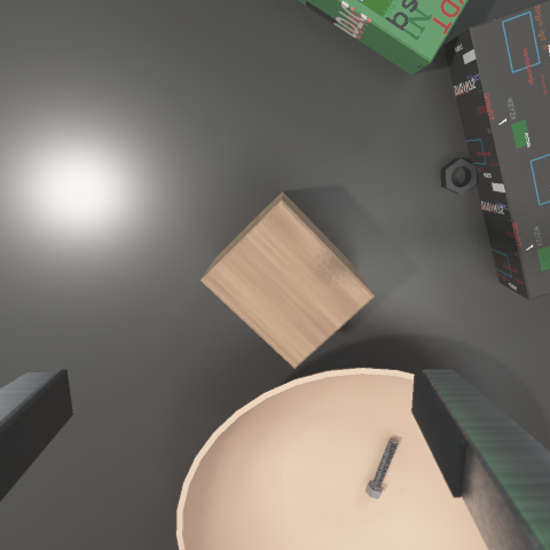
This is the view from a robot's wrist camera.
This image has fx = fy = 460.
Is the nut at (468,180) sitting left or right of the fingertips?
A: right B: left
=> A
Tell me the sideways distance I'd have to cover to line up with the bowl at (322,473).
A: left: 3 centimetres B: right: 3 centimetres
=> B
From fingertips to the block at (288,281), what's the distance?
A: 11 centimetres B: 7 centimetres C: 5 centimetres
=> A
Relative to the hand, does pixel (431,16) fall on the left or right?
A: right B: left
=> A
